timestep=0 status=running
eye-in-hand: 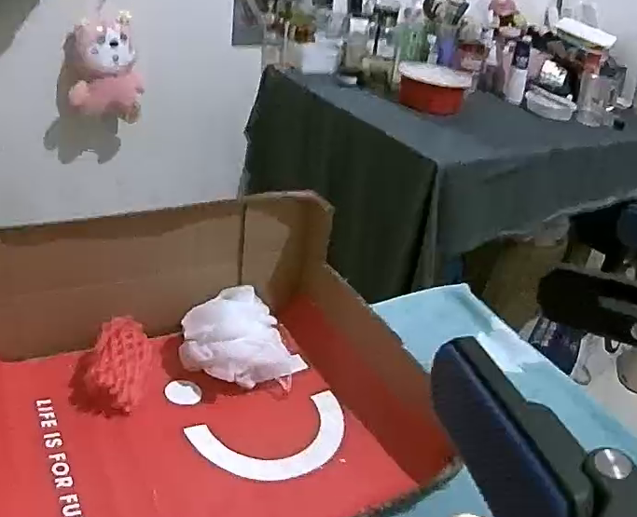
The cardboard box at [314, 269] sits 0.55 m from the camera.
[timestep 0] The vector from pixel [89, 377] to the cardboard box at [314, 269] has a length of 0.23 m.
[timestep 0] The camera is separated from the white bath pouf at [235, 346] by 0.46 m.
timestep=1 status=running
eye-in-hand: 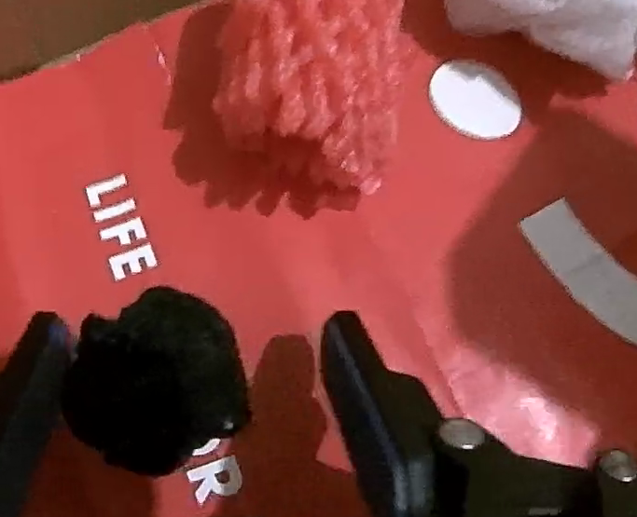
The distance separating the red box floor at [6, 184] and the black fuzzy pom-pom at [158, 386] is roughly 0.09 m.
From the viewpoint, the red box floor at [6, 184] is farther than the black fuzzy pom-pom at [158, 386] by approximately 0.04 m.
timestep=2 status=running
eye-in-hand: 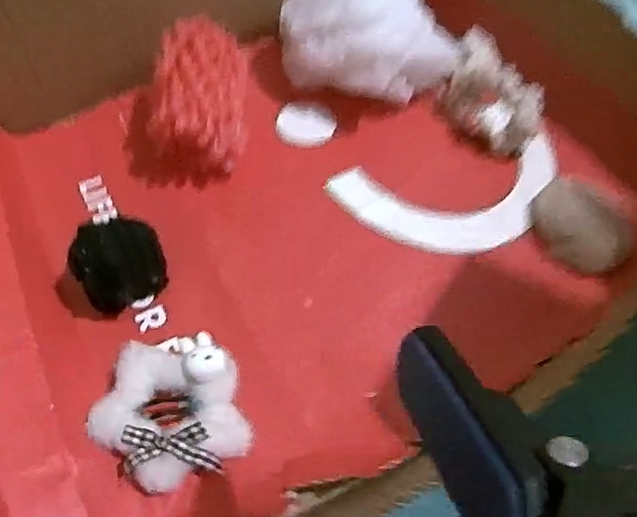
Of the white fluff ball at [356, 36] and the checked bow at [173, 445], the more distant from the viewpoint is the white fluff ball.
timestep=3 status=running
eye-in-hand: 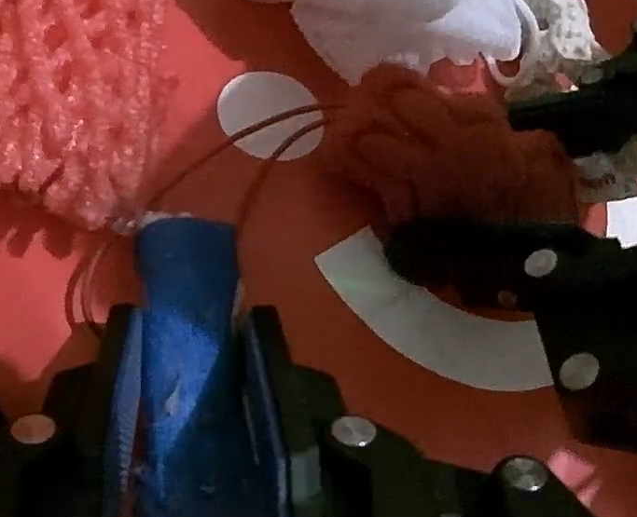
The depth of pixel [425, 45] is 0.15 m.
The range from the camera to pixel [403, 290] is 0.15 m.
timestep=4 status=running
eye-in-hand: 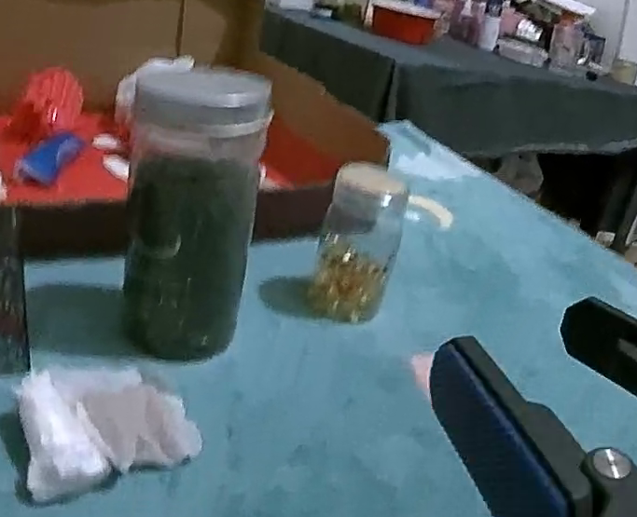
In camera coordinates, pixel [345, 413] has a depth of 0.25 m.
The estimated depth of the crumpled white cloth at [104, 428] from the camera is 0.19 m.
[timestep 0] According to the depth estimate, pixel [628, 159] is 1.31 m from the camera.
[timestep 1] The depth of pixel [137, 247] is 0.15 m.
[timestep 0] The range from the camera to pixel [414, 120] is 1.14 m.
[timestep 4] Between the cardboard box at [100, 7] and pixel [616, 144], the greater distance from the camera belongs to pixel [616, 144].
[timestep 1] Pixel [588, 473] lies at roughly 0.08 m from the camera.
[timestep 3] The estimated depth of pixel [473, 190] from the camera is 0.13 m.
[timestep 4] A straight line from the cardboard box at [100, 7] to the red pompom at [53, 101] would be 0.12 m long.
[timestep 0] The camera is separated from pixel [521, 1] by 1.78 m.
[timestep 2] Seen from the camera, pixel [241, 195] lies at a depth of 0.27 m.
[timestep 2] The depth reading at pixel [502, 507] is 0.08 m.
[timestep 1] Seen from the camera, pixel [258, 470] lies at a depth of 0.13 m.
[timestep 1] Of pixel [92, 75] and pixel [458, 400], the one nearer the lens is pixel [458, 400].
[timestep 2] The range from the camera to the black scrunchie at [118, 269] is 0.22 m.
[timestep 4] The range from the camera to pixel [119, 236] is 0.32 m.
